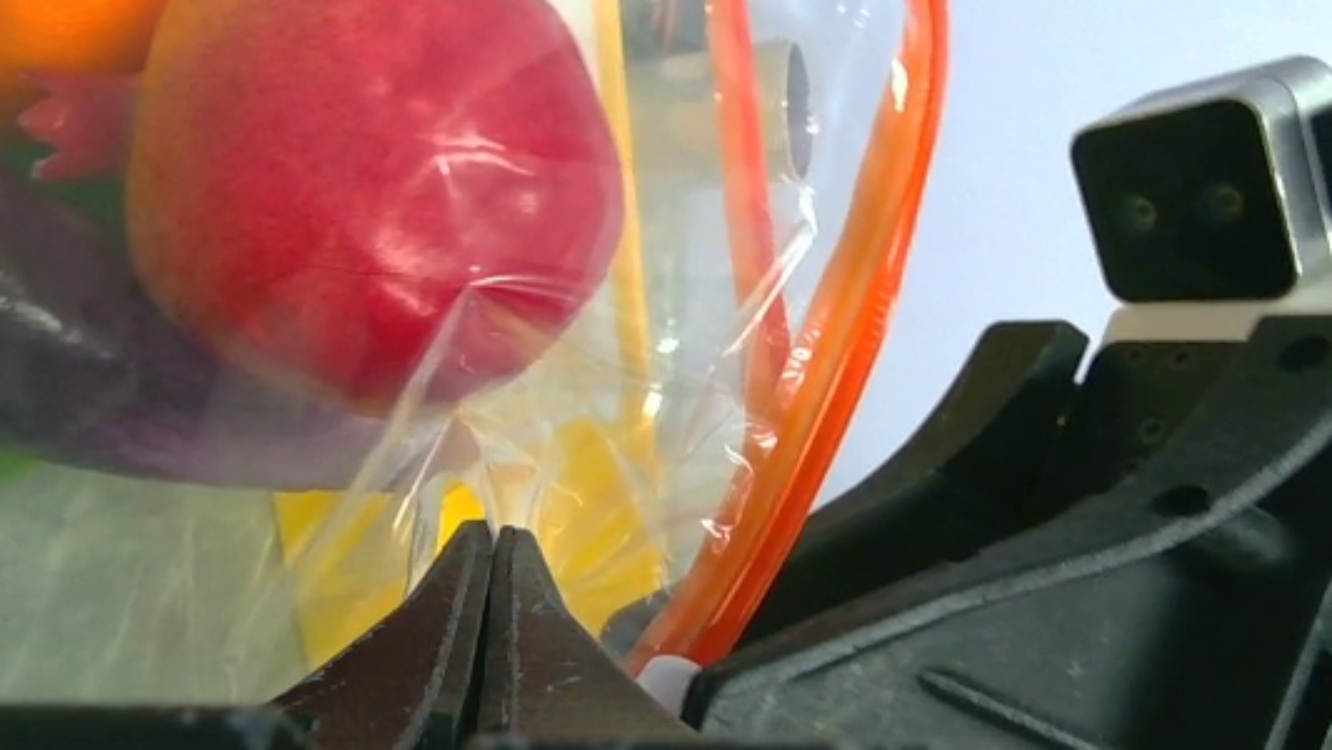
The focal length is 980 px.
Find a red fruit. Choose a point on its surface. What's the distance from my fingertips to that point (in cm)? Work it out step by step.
Where the fingertips would meet: at (499, 548), depth ≈ 14.9 cm
Red fruit: at (373, 186), depth ≈ 13.7 cm
Forward = object depth - fingertip depth = 13.7 - 14.9 = -1.2 cm
Right of the fingertips ≈ -1.7 cm
Down from the fingertips ≈ -5.2 cm
Distance = sqrt(forward^2 + right^2 + down^2) = sqrt((-1.2)^2 + (-1.7)^2 + (-5.2)^2) = 5.6 cm
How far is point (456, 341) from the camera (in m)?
0.145
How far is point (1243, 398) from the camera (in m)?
0.147
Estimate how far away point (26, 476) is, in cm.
26.0
